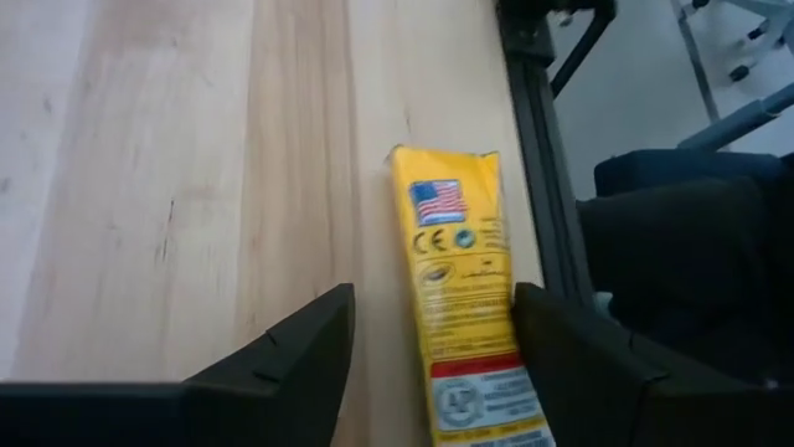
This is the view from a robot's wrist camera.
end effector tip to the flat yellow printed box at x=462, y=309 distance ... 0.4 inches
